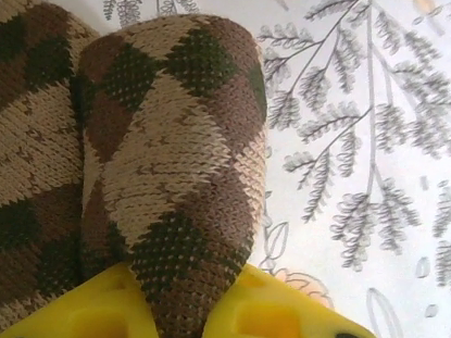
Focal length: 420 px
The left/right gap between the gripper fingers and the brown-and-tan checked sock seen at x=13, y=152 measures 4.2 centimetres to the left.
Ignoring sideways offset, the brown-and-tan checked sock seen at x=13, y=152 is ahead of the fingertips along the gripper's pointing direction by 2.3 centimetres.
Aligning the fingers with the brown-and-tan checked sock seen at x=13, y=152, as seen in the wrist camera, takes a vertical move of 2.2 centimetres up.
